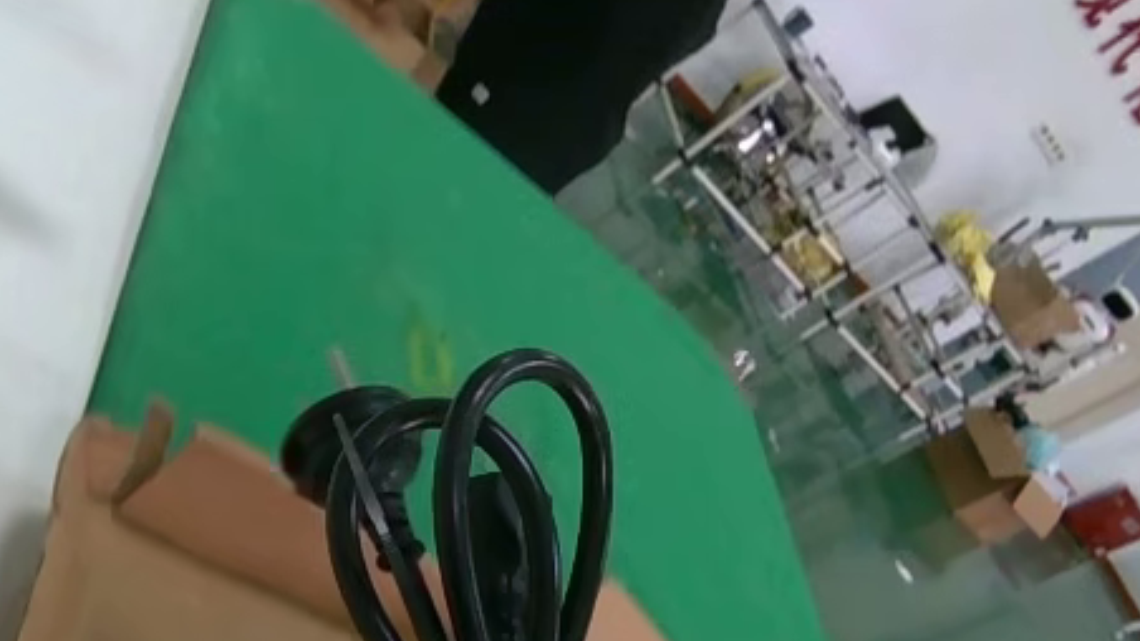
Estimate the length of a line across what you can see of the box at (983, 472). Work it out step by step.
Physical size ~ 61.2 cm
Edge pixels: (952, 433), (1031, 532)
Apparent size = sqrt((1031 - 952)**2 + (532 - 433)**2) = 127 px
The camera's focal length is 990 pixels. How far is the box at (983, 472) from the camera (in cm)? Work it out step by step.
Depth = focal length * physical size / apparent size = 990 * 61.2 / 127 = 477.1 cm
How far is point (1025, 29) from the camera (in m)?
4.63
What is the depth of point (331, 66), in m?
0.65
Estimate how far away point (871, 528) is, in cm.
379.8
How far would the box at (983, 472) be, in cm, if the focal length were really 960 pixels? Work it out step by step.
Depth = focal length * physical size / apparent size = 960 * 61.2 / 127 = 462.6 cm
